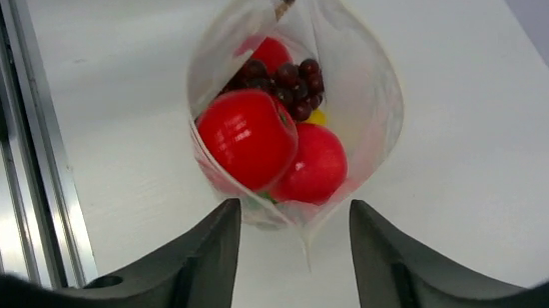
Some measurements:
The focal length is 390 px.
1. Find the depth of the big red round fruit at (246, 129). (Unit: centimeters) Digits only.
24.7
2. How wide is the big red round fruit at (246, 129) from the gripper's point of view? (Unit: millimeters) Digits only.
66
